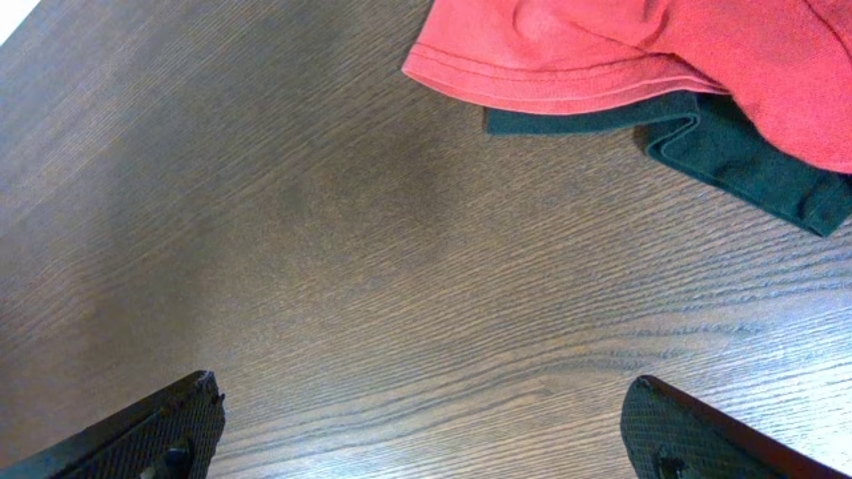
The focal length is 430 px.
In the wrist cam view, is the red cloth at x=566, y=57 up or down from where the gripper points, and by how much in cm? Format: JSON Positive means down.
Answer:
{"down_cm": -6.4}
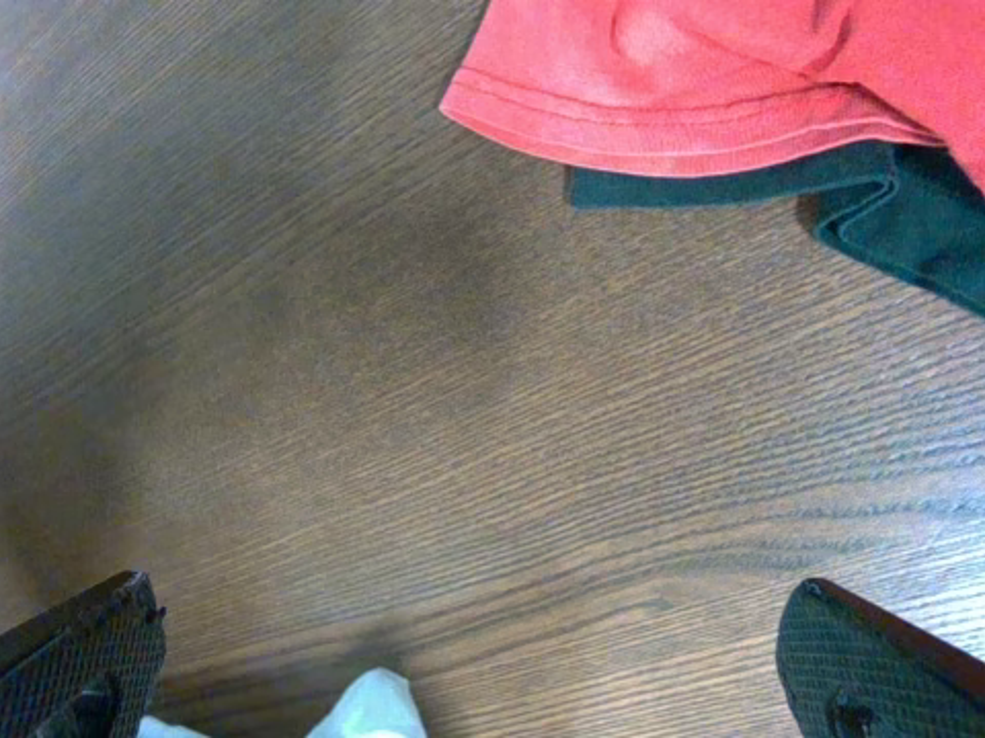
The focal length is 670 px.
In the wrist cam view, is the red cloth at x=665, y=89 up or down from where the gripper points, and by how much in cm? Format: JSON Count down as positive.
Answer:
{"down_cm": -6.4}
